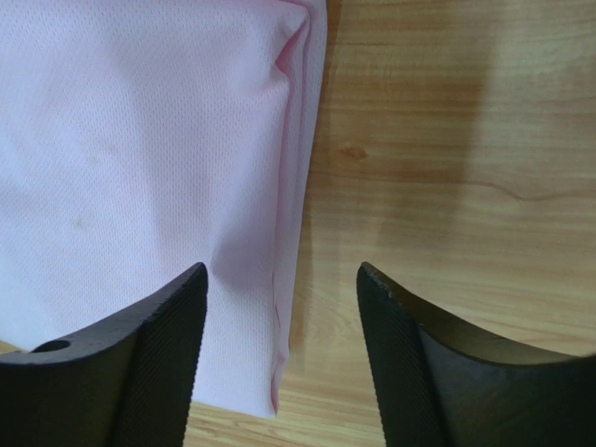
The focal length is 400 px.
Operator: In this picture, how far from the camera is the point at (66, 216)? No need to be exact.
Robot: 6 inches from the camera.
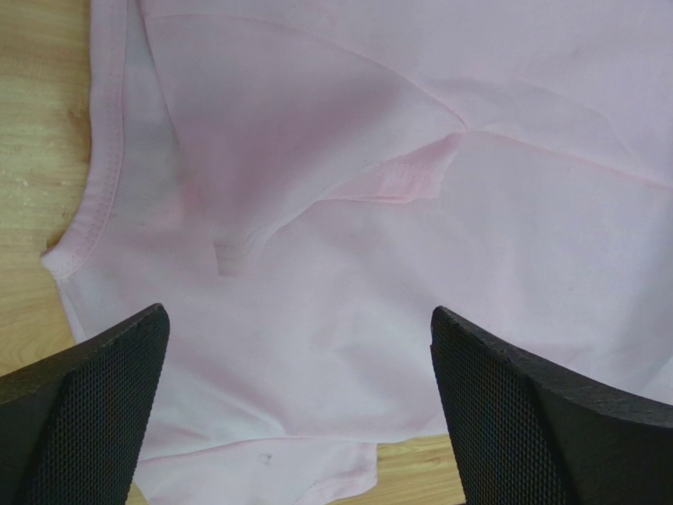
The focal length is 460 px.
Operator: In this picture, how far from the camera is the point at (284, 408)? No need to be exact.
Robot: 12 inches from the camera.
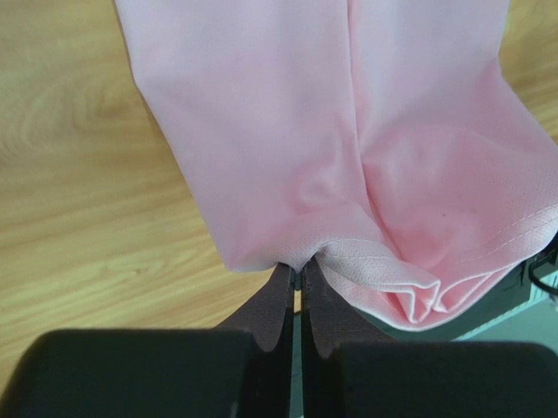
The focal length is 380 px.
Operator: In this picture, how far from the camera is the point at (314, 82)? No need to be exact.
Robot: 8 inches from the camera.
